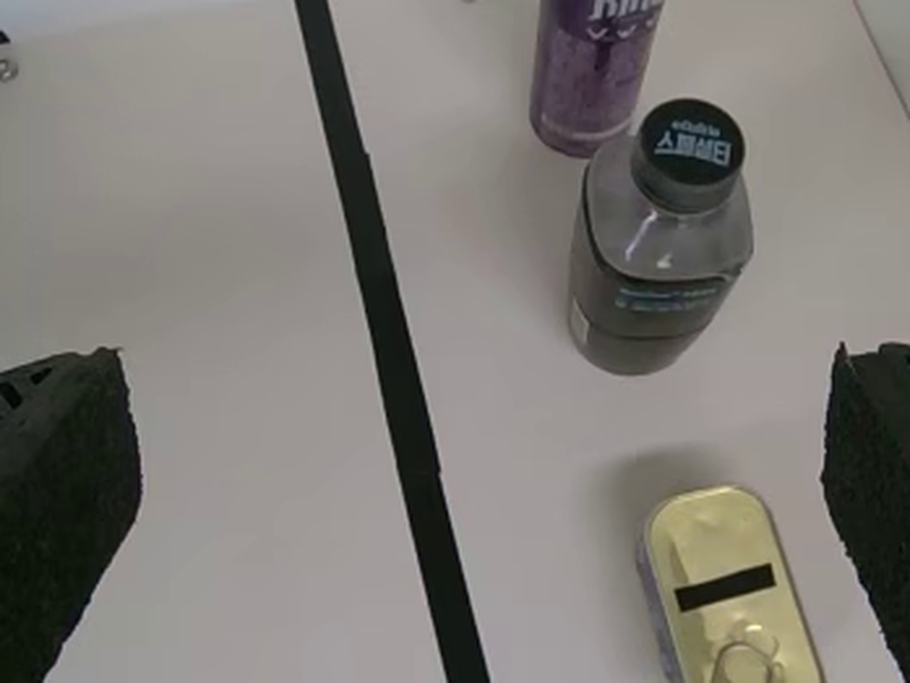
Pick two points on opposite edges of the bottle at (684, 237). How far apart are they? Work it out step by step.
Actual span ≈ 7.0 cm
Endpoints: (575, 233), (752, 241)
Span in the image = √((752 - 575)² + (241 - 233)²) = 177 px
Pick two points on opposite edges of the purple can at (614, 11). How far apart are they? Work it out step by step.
Actual span ≈ 5.1 cm
Endpoints: (544, 3), (658, 16)
Span in the image = √((658 - 544)² + (16 - 3)²) = 115 px
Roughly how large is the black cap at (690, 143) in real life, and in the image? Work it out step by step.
Actual span ≈ 4.1 cm
Endpoints: (674, 208), (701, 102)
Span in the image = √((701 - 674)² + (208 - 102)²) = 109 px
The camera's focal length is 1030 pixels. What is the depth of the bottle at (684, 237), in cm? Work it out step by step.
Depth = focal length × actual span / span in the image = 1030 × 7.0 / 177 = 40.7 cm
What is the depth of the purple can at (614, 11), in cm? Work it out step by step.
Depth = focal length × actual span / span in the image = 1030 × 5.1 / 115 = 45.7 cm
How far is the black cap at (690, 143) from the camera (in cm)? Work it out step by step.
Depth = focal length × actual span / span in the image = 1030 × 4.1 / 109 = 38.7 cm
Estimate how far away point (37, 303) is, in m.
0.50
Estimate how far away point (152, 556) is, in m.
0.46
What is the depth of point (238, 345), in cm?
49.7
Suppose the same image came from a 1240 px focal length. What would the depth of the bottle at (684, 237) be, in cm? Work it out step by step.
Depth = focal length × actual span / span in the image = 1240 × 7.0 / 177 = 49.0 cm
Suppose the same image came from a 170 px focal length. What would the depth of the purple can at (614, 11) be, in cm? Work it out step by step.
Depth = focal length × actual span / span in the image = 170 × 5.1 / 115 = 7.5 cm
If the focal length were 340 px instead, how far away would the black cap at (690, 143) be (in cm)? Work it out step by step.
Depth = focal length × actual span / span in the image = 340 × 4.1 / 109 = 12.8 cm
